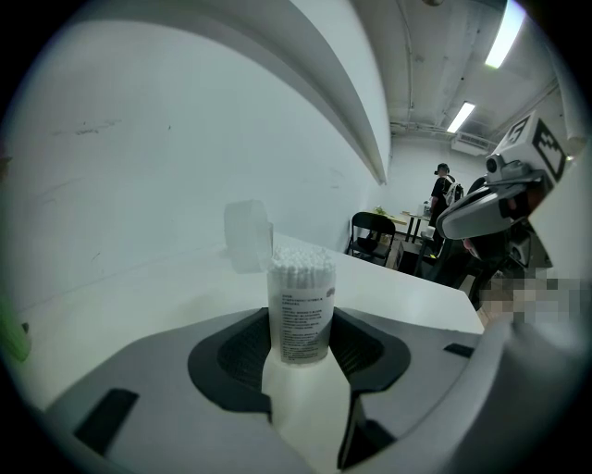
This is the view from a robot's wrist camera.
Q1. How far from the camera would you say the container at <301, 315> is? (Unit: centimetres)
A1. 7.1 cm

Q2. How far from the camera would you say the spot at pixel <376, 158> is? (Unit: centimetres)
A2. 153.5 cm

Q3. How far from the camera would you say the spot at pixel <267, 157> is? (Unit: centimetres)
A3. 41.0 cm

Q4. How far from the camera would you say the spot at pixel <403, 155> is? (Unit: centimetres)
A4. 306.7 cm

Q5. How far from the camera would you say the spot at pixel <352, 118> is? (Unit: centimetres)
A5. 76.1 cm

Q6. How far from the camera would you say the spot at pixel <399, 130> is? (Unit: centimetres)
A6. 278.6 cm

